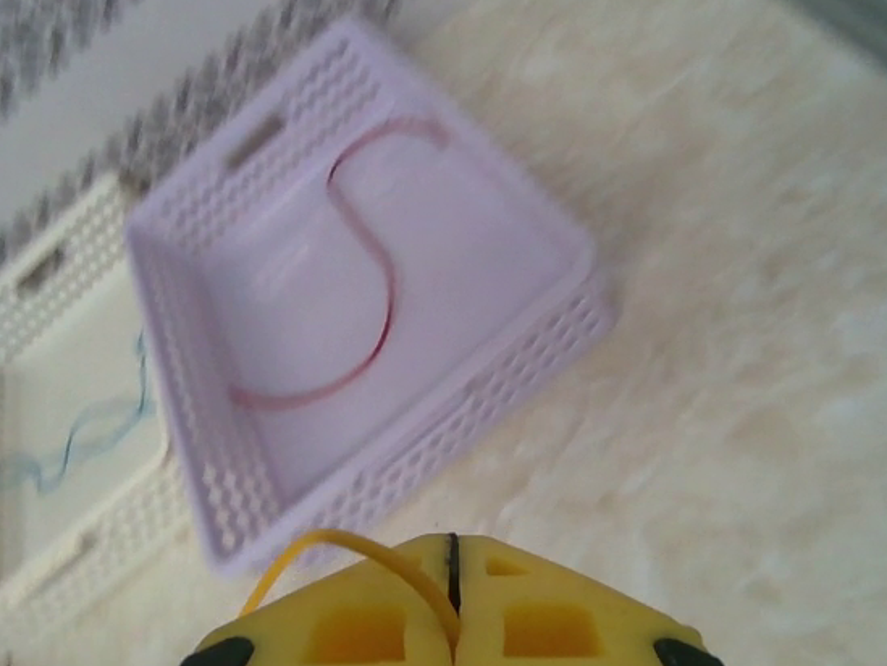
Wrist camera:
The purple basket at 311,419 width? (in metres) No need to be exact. 0.25 m.
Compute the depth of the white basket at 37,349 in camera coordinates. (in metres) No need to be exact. 0.65 m.
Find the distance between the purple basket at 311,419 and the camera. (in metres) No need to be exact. 0.44 m.
